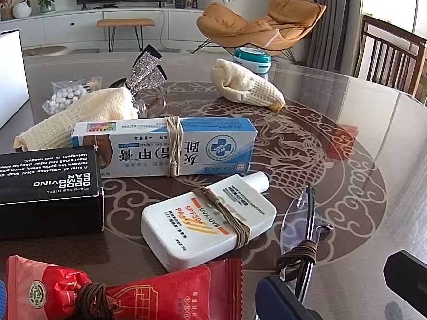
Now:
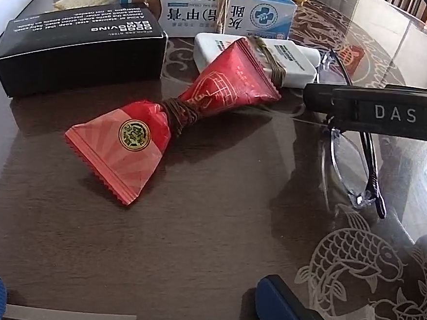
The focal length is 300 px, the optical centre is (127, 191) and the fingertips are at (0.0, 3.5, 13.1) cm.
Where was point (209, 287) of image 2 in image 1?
out of view
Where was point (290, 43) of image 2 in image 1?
[246, 181]
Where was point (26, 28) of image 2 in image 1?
out of view
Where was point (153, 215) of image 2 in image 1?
out of view
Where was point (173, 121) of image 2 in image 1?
[81, 306]
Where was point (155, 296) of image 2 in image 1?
out of view
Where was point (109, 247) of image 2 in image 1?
out of view
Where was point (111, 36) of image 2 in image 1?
[49, 194]
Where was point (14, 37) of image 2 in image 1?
out of view
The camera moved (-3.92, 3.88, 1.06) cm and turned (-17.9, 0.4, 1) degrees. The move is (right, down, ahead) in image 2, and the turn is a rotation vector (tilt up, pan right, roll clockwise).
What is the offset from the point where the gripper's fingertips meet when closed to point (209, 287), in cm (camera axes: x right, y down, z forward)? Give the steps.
Same point in image 1: out of view, so can't triangulate
Estimated depth ≈ 11.6 cm
Right of the camera ≈ 3.4 cm
Down from the camera ≈ 3.9 cm
Offset = (right, down, depth) - fingertips = (3.4, 3.9, 11.6) - (0.0, 3.5, 13.1) = (3.4, 0.4, -1.5) cm
Between the fingers? maybe
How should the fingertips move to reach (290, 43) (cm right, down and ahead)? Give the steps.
Same point in image 1: (246, 181)
Lens distortion: too large to triangulate
Estimated depth ≈ 18.8 cm
Right of the camera ≈ 12.8 cm
Down from the camera ≈ -11.6 cm
Offset = (right, down, depth) - fingertips = (12.8, -11.6, 18.8) - (0.0, 3.5, 13.1) = (12.8, -15.1, 5.7) cm
Between the fingers? no
